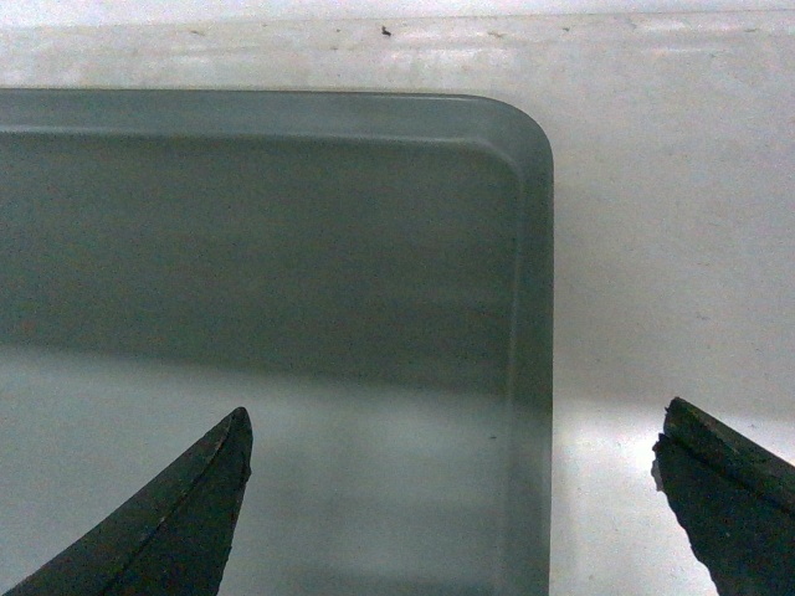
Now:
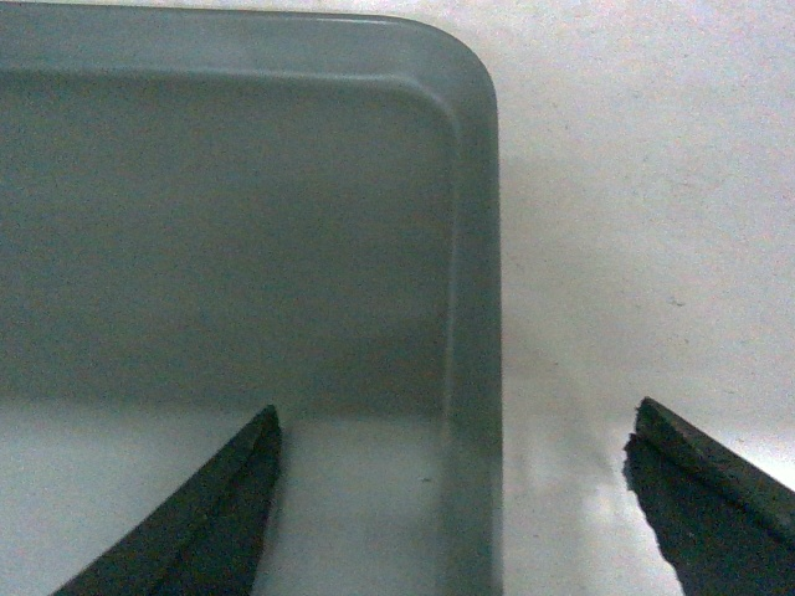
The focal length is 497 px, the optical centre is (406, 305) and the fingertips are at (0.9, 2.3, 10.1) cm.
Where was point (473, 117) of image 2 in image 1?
[534, 170]
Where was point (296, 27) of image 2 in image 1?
[388, 103]
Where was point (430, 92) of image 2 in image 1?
[499, 151]
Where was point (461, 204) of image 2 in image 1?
[522, 239]
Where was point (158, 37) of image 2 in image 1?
[283, 111]
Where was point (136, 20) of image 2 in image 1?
[268, 100]
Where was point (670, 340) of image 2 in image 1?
[695, 346]
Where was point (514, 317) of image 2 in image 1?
[564, 324]
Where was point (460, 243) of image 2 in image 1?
[521, 272]
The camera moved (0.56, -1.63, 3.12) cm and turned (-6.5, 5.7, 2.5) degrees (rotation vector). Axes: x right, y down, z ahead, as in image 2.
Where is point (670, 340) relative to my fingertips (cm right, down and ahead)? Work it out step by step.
In image 1: (695, 346)
Lens distortion: small
With the camera's turn undone = (695, 346) rotated by (6.5, -5.7, -2.5) degrees = (632, 278)
Disparity in y = 278 - 340 = -62 px
Pixels from centre = 278 - 305 = -27 px
Depth = (focal length * move down - pixels from centre * move ahead) / disparity = (497 * (-1.63) - (-27) * 3.12) / (-62) = (-810.11 - (-84.24)) / (-62) = -725.87 / (-62) = 11.7 cm
Right of the camera = (x - centre x) * depth / focal length = (670 - 406) * 11.7 / 497 = 6.2 cm
Down from the camera = (y - centre y) * depth / focal length = (340 - 305) * 11.7 / 497 = 0.8 cm
From the fingertips = (right, down, depth) - fingertips = (6.2, 0.8, 11.7) - (0.9, 2.3, 10.1) = (5.3, -1.5, 1.6) cm
Between the fingers? no
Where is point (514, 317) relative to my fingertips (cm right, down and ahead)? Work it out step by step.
In image 1: (564, 324)
Lens distortion: small
With the camera's turn undone = (564, 324) rotated by (6.5, -5.7, -2.5) degrees = (511, 262)
Disparity in y = 262 - 317 = -55 px
Pixels from centre = 262 - 305 = -43 px
Depth = (focal length * move down - pixels from centre * move ahead) / disparity = (497 * (-1.63) - (-43) * 3.12) / (-55) = (-810.11 - (-134.16)) / (-55) = -675.95 / (-55) = 12.3 cm
Right of the camera = (x - centre x) * depth / focal length = (514 - 406) * 12.3 / 497 = 2.7 cm
Down from the camera = (y - centre y) * depth / focal length = (317 - 305) * 12.3 / 497 = 0.3 cm
From the fingertips = (right, down, depth) - fingertips = (2.7, 0.3, 12.3) - (0.9, 2.3, 10.1) = (1.8, -2.0, 2.2) cm
Between the fingers? no
